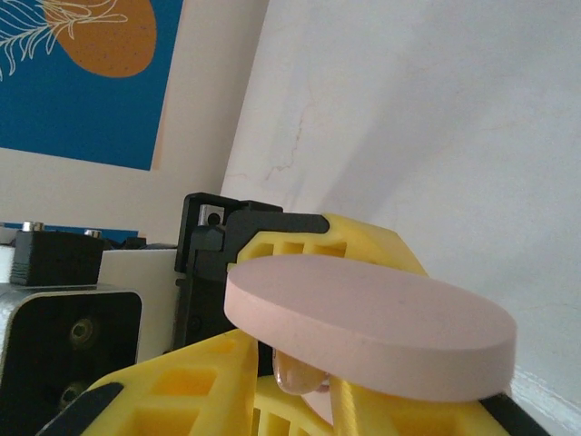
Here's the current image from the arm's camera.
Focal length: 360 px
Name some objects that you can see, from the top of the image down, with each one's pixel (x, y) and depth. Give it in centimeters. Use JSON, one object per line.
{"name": "blue abstract wall poster", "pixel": [86, 80], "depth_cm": 57.0}
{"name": "blue abstract wall poster", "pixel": [119, 236], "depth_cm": 68.8}

